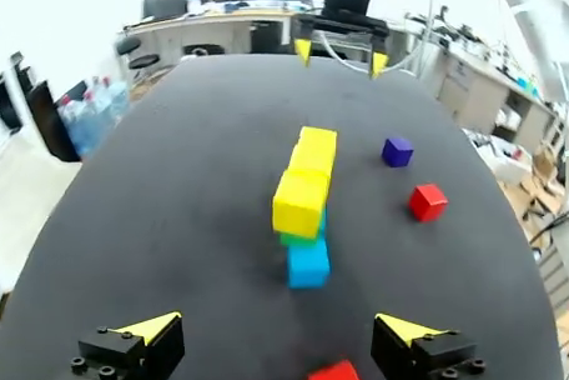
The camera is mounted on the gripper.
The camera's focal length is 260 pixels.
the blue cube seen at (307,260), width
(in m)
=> approx. 0.031 m
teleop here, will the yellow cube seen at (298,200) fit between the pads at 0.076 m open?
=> yes
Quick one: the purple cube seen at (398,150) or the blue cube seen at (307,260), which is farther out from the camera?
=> the purple cube
